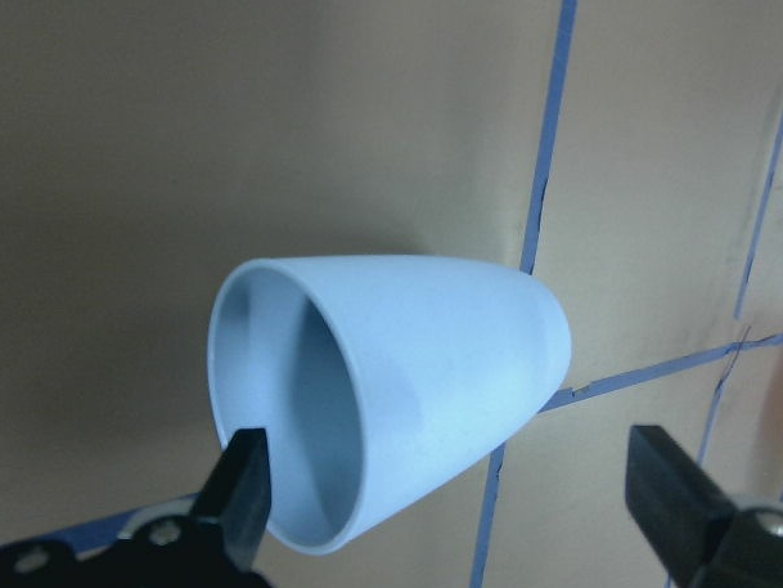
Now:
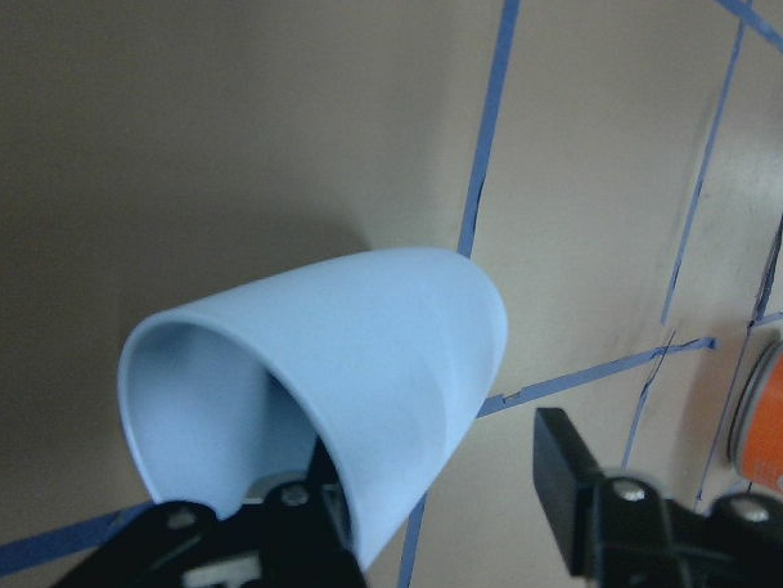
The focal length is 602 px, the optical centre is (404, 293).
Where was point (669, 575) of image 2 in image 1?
on the gripper
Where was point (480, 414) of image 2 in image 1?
[548, 407]
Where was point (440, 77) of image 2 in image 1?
[503, 85]
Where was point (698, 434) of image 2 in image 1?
[780, 434]
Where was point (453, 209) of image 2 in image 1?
[518, 208]
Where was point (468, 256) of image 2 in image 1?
[534, 254]
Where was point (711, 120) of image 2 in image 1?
[780, 111]
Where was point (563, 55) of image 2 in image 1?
[622, 57]
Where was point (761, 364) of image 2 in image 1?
out of view
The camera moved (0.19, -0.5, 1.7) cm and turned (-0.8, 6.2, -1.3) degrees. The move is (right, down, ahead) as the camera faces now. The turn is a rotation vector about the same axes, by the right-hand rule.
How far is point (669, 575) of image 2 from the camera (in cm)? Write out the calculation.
Same point in image 1: it moves with the camera, so can't triangulate
Depth by eye ≈ 8.0 cm
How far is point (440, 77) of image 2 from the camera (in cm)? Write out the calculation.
Same point in image 1: (503, 85)
Lens distortion: small
With the camera's turn undone = (503, 85) rotated by (0.8, -6.2, 1.3) degrees = (442, 80)
Disparity in y = 80 - 77 = 3 px, too small to triangulate
Depth by eye ≈ 22.6 cm
